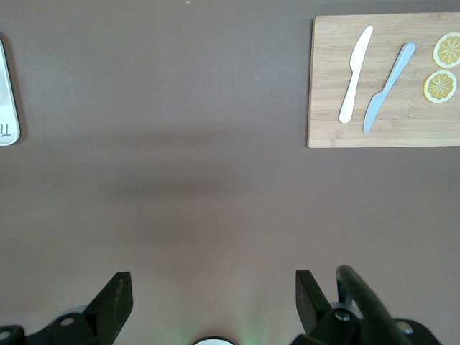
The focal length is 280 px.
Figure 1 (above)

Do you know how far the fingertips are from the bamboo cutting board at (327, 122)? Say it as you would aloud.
forty-five centimetres
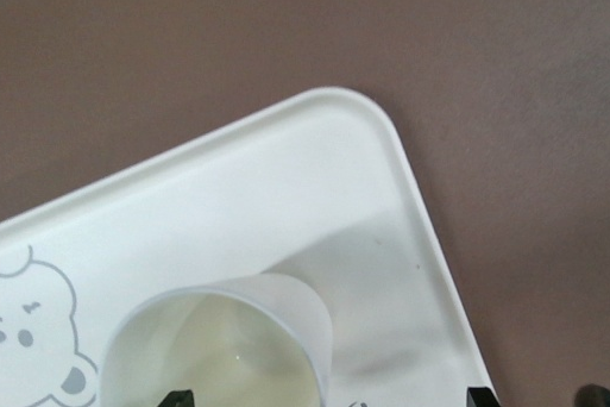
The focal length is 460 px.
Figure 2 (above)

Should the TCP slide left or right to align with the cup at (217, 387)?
left
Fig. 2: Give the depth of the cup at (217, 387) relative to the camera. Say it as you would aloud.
twenty centimetres
